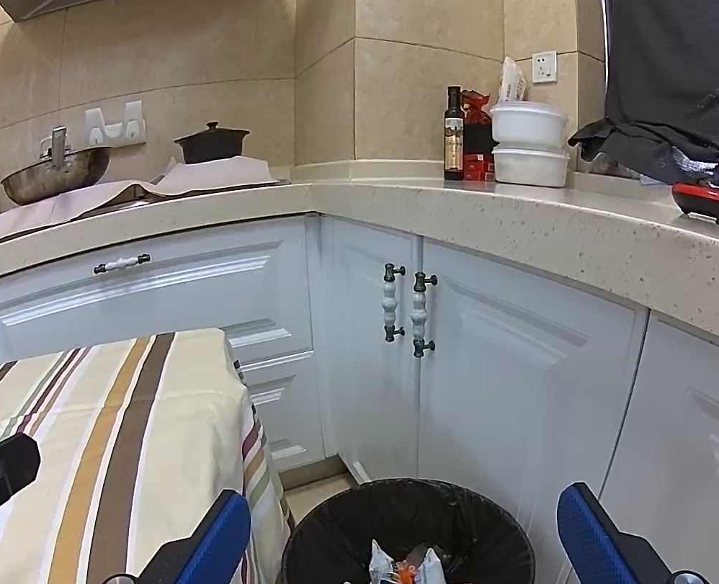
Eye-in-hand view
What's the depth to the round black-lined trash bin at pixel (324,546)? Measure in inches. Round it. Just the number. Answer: 18
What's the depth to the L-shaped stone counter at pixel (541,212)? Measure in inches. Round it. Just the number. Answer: 14
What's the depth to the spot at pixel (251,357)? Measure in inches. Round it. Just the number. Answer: 37
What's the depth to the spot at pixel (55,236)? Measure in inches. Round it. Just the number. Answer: 27
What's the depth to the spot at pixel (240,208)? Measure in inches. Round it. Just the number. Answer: 33
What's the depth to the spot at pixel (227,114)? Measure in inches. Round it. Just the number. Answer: 51
